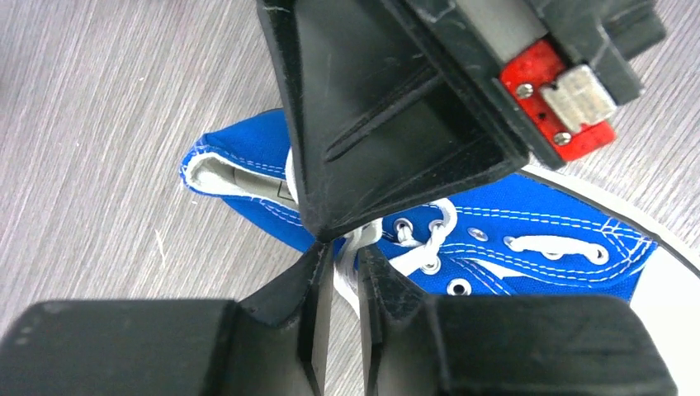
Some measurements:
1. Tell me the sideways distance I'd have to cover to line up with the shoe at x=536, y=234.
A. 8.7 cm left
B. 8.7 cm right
B
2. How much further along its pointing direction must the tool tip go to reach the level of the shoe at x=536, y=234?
0.8 cm.
